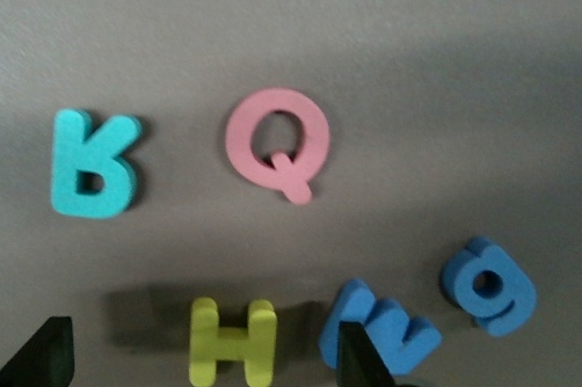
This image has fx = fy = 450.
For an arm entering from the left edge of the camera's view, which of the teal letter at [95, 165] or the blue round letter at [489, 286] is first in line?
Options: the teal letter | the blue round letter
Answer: the teal letter
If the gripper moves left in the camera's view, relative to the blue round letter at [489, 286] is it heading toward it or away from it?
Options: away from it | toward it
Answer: away from it
